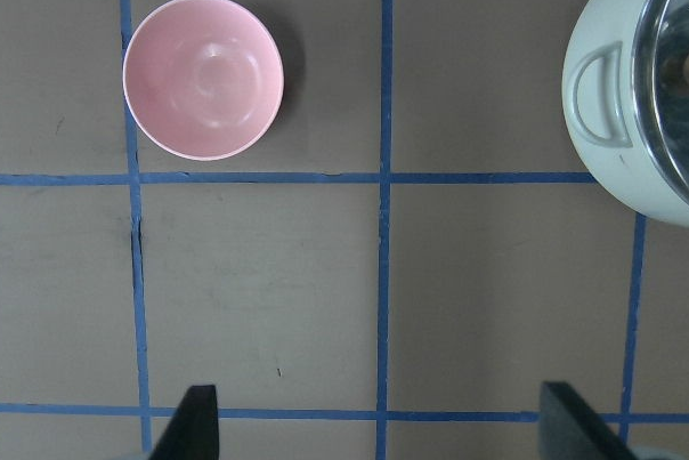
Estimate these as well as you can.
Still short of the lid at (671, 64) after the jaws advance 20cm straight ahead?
yes
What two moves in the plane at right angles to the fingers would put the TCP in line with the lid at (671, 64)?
Needs 26.1cm to the right and 14.3cm up to point at the lid at (671, 64).
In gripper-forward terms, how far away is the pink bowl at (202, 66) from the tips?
I'd say 33.8cm.
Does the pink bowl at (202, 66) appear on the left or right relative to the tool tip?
It's left for the pink bowl at (202, 66).
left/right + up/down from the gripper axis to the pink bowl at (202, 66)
To line the gripper up with the pink bowl at (202, 66) in its own frame, it should move 13.2cm to the left and 15.0cm up.
